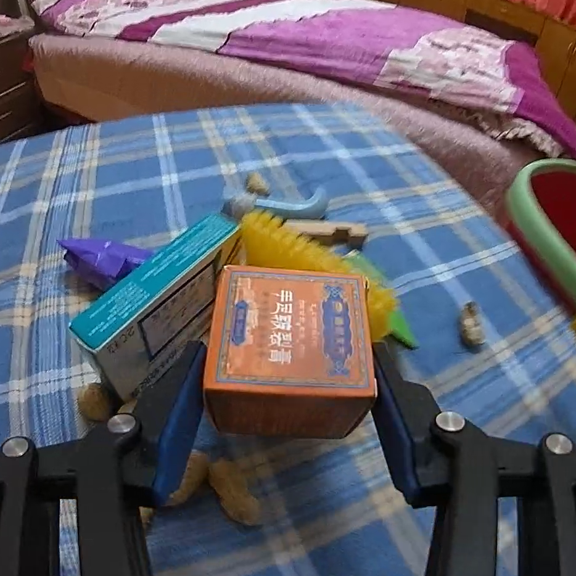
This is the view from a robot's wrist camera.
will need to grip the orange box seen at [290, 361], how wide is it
0.047 m

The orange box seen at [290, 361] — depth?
0.103 m

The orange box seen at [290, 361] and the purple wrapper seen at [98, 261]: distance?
0.136 m

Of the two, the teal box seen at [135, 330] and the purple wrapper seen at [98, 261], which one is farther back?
The purple wrapper

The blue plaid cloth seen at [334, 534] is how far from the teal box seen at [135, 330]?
0.116 m

